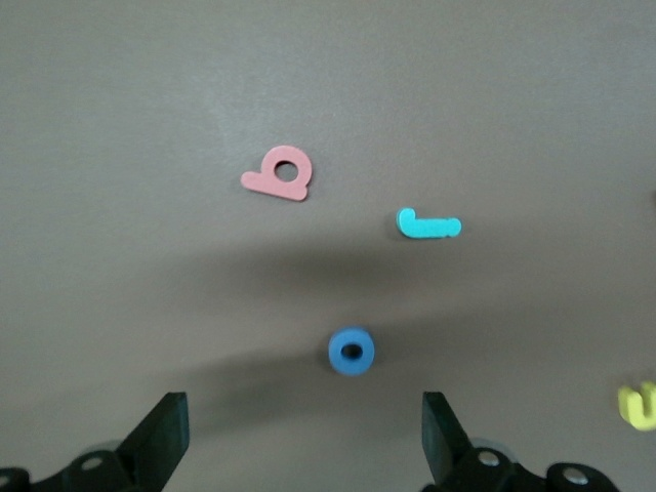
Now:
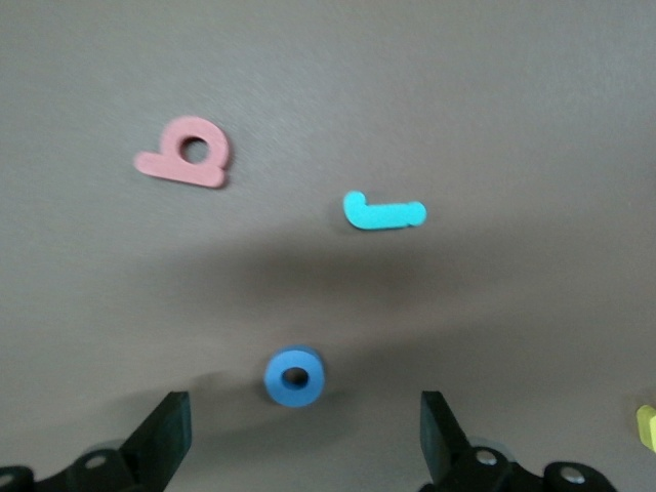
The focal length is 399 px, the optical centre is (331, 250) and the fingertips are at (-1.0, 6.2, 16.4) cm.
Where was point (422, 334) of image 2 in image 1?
[452, 321]
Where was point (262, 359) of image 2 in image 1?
[327, 336]
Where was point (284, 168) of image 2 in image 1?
[352, 187]
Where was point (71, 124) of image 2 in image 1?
[192, 147]
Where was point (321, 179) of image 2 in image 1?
[380, 196]
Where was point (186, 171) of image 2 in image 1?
[277, 187]
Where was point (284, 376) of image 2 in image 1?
[343, 350]
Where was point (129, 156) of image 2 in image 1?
[234, 173]
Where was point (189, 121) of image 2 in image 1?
[283, 148]
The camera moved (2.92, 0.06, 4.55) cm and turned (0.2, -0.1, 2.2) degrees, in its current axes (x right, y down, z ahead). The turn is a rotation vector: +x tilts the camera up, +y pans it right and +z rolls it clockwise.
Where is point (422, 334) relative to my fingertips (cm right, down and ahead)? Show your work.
In image 1: (452, 321)
Lens distortion: small
With the camera's turn undone = (452, 321) rotated by (-0.2, 0.1, -2.2) degrees = (456, 318)
Disparity in x = 456 − 422 = 34 px
Pixels from centre = 456 − 331 = 125 px
Depth = (focal length × move right − pixels from centre × move ahead) ÷ disparity = (399 × 2.92 − 125 × 4.55) ÷ 34 = (1165.08 − 568.75) ÷ 34 = 596.33 ÷ 34 = 17.5 cm
Right of the camera = (x − centre x) × depth ÷ focal length = (422 − 331) × 17.5 ÷ 399 = 4.0 cm
Down from the camera = (y − centre y) × depth ÷ focal length = (334 − 250) × 17.5 ÷ 399 = 3.7 cm
From the fingertips = (right, down, depth) − fingertips = (4.0, 3.7, 17.5) − (-1.0, 6.2, 16.4) = (5.0, -2.5, 1.1) cm
Would closing now pinch that exact spot? no
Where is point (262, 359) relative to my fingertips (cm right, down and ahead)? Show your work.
In image 1: (327, 336)
Lens distortion: small
With the camera's turn undone = (327, 336) rotated by (-0.2, 0.1, -2.2) degrees = (331, 338)
Disparity in x = 331 − 262 = 69 px
Pixels from centre = 331 − 331 = 0 px
Depth = (focal length × move right − pixels from centre × move ahead) ÷ disparity = (399 × 2.92 − 0 × 4.55) ÷ 69 = (1165.08 − 0) ÷ 69 = 1165.08 ÷ 69 = 16.9 cm
Right of the camera = (x − centre x) × depth ÷ focal length = (262 − 331) × 16.9 ÷ 399 = -2.9 cm
Down from the camera = (y − centre y) × depth ÷ focal length = (359 − 250) × 16.9 ÷ 399 = 4.6 cm
From the fingertips = (right, down, depth) − fingertips = (-2.9, 4.6, 16.9) − (-1.0, 6.2, 16.4) = (-1.9, -1.6, 0.5) cm
Would closing now pinch that exact spot? maybe
